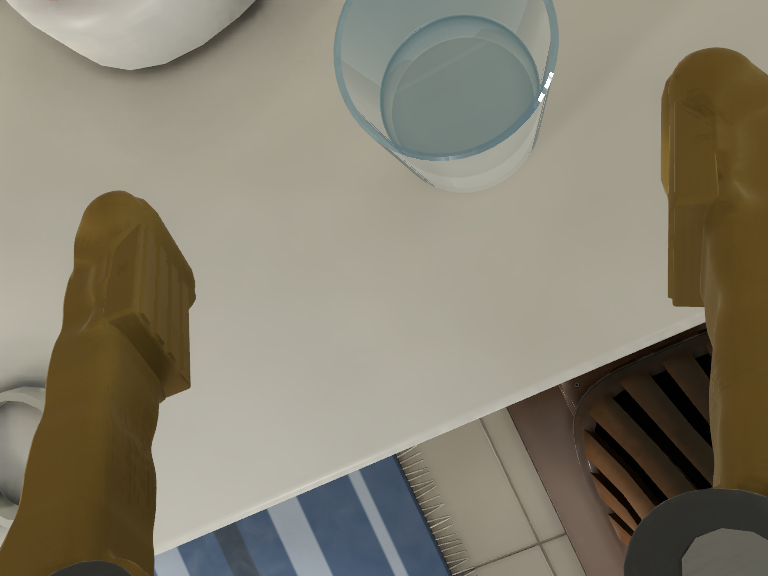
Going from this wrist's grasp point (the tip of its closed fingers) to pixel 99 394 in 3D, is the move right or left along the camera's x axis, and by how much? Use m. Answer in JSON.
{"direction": "left", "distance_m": 0.046}

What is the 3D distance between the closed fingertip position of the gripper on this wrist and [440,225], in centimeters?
13.2

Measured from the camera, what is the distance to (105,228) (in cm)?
12.6

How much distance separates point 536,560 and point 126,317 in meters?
1.112

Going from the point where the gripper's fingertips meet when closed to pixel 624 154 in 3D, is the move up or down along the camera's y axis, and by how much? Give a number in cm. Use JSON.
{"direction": "up", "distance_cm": 3.0}

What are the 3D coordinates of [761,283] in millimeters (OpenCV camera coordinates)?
(46, -1, 78)

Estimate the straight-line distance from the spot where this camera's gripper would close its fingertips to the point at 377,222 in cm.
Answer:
13.5

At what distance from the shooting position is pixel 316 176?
27.3cm

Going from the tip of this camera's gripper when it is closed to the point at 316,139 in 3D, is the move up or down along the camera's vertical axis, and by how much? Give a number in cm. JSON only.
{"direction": "up", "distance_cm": 4.1}

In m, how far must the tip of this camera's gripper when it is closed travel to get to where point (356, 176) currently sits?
0.139

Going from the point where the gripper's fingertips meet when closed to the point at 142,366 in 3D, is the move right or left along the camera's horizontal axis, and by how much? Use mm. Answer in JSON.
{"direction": "left", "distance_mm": 45}

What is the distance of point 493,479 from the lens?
108.7cm

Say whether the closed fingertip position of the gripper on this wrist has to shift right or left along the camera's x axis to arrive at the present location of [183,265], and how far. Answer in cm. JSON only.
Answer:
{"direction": "left", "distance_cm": 4.7}

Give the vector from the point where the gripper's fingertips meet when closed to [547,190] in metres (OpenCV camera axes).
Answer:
(0.061, -0.017, 0.121)

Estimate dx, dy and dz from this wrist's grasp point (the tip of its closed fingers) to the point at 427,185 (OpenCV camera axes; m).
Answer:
(0.014, -0.020, 0.130)

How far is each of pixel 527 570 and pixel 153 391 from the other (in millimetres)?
1108

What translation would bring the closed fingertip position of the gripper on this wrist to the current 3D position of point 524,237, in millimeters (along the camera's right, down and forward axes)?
(53, 1, 124)

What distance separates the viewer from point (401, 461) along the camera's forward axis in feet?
3.649

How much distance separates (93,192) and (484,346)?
0.188 meters

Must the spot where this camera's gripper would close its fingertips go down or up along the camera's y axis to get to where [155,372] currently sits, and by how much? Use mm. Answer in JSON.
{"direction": "down", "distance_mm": 37}
